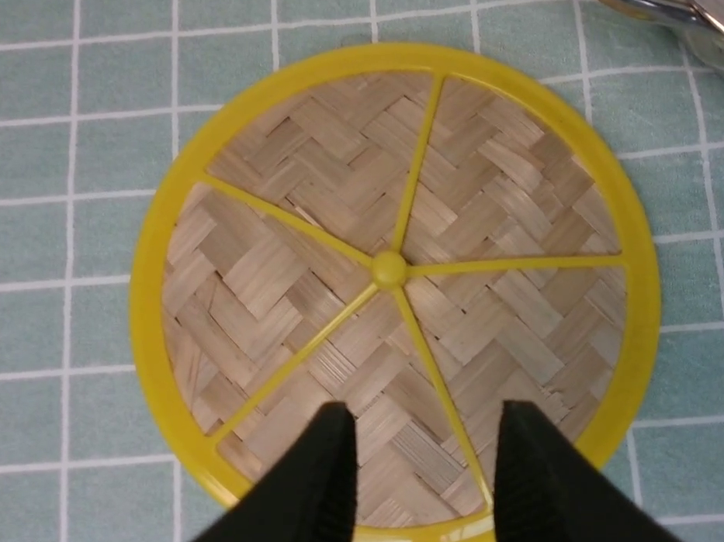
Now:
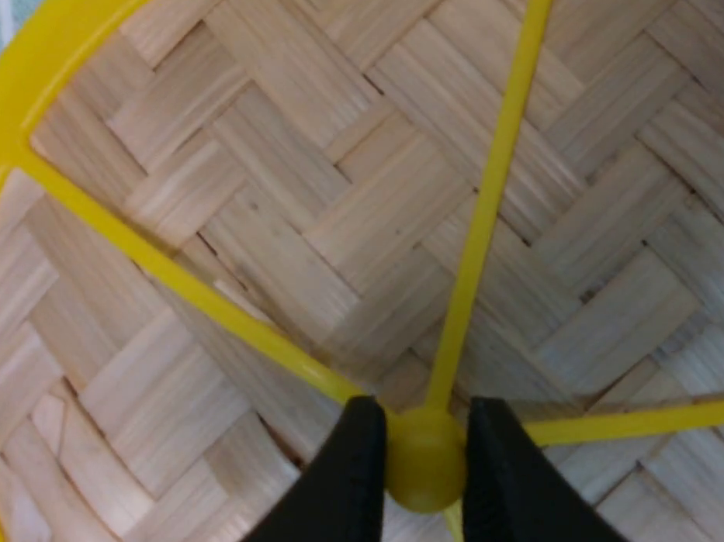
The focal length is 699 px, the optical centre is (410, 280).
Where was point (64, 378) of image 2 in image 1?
[216, 271]
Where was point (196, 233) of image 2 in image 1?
[284, 197]
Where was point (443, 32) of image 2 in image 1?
[393, 115]
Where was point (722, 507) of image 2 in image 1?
[533, 312]
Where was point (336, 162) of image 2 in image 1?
[348, 163]
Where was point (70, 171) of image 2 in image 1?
[226, 178]
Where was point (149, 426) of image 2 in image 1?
[258, 286]
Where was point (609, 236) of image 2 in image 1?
[467, 190]
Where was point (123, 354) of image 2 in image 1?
[247, 253]
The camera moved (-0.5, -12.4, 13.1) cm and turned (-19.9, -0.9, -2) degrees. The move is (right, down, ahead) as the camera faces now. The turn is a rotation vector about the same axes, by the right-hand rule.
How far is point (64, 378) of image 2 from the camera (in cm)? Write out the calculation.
Same point in image 1: (216, 271)
Lens distortion: small
Without the rotation = (216, 271) rotated by (19.9, 0.9, 2) degrees = (220, 10)
Parallax in y = 10 - 378 = -368 px
Pixels from centre = 10 - 280 = -270 px
Depth = (focal length * move down - pixels from centre * move ahead) / parallax = (699 * (-12.4) - (-270) * 13.1) / (-368) = (-8667.6 - (-3537)) / (-368) = -5130.6 / (-368) = 13.9 cm
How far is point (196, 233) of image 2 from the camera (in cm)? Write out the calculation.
Same point in image 1: (284, 197)
Lens distortion: small
Without the rotation = (284, 197) rotated by (19.9, 0.9, 2) degrees = (290, -75)
Parallax in y = -75 - 233 = -308 px
Pixels from centre = -75 - 280 = -355 px
Depth = (focal length * move down - pixels from centre * move ahead) / parallax = (699 * (-12.4) - (-355) * 13.1) / (-308) = (-8667.6 - (-4650.5)) / (-308) = -4017.1 / (-308) = 13.0 cm
